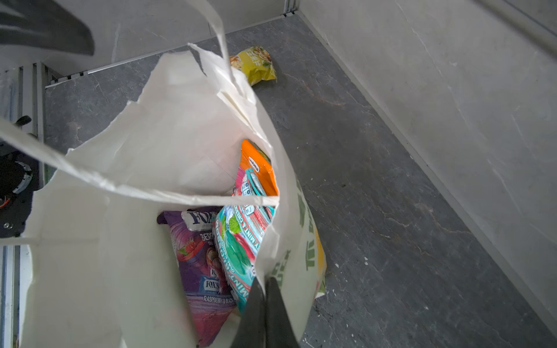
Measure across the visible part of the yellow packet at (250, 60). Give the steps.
Real size ~ 7.9 cm
Endpoints: (246, 49), (258, 82)
Size in pixels = sqrt((258 - 246)**2 + (82 - 49)**2) = 35 px
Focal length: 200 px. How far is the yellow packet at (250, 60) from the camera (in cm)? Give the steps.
Distance = focal length * real size / size in pixels = 200 * 7.9 / 35 = 45.1 cm
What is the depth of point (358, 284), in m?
0.322
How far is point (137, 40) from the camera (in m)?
0.545
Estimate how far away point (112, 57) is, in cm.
54.8
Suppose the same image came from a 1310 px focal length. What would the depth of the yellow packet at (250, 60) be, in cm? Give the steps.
Distance = focal length * real size / size in pixels = 1310 * 7.9 / 35 = 295.7 cm
